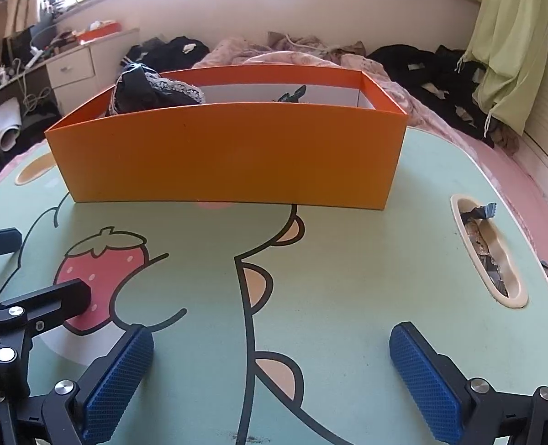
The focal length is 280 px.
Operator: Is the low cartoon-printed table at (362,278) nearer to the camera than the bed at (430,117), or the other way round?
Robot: The closer one is the low cartoon-printed table.
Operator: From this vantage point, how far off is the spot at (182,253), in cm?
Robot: About 15.9cm from the camera.
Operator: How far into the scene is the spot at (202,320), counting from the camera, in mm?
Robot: Close to 126mm.
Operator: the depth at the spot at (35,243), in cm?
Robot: It's about 16.4cm away.
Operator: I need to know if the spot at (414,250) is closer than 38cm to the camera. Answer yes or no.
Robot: Yes.
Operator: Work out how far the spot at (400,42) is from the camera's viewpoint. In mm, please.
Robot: Looks like 1076mm.
